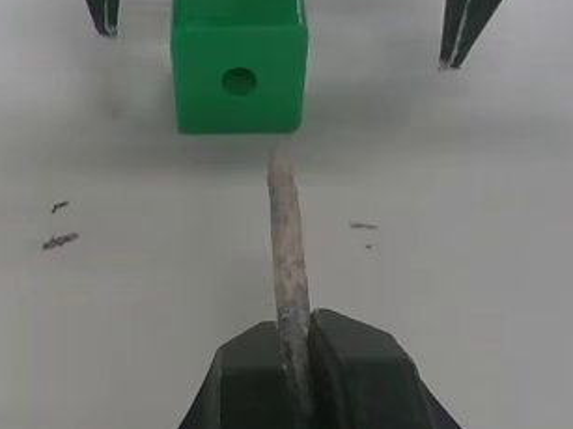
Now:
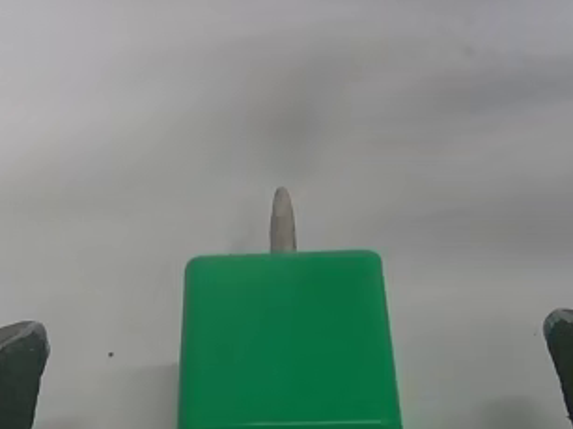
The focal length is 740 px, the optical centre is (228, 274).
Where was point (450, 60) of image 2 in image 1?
out of view
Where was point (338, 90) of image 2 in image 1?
out of view
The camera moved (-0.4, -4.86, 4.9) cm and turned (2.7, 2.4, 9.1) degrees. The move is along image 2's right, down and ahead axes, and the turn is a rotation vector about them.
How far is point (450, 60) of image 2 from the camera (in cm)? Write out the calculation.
In image 1: out of view, so can't triangulate
Estimated depth ≈ 17.9 cm
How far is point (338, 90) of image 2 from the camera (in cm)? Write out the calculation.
In image 1: out of view, so can't triangulate
Estimated depth ≈ 17.4 cm
